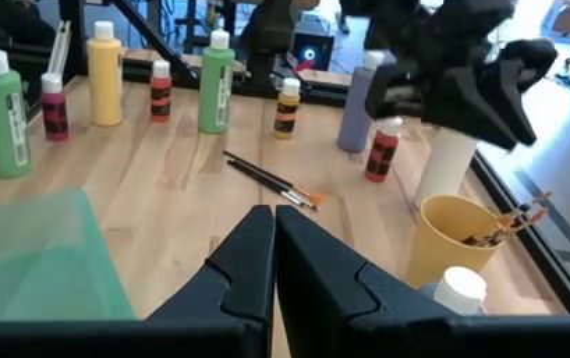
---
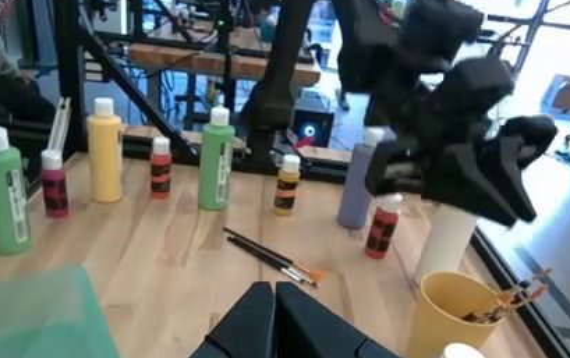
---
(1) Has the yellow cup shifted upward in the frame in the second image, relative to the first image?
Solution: no
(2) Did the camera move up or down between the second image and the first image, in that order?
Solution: down
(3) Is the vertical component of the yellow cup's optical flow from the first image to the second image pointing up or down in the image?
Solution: down
